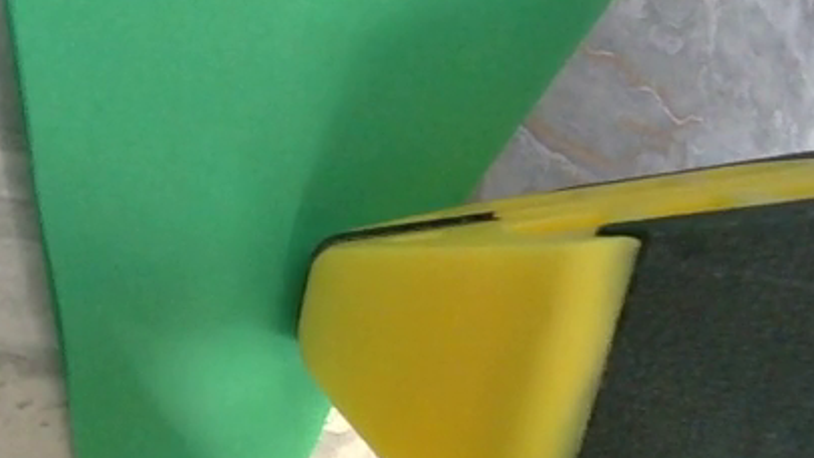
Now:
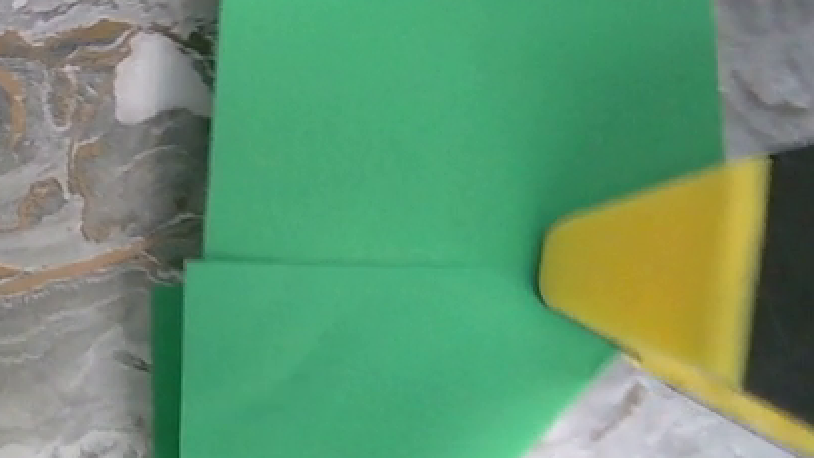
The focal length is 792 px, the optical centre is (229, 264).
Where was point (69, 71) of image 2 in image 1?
out of view
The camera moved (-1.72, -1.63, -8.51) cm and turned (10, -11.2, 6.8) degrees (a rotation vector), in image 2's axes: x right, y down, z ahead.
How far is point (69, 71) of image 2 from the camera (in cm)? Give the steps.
Match in image 1: out of view, so can't triangulate
Estimated depth ~ 14.8 cm
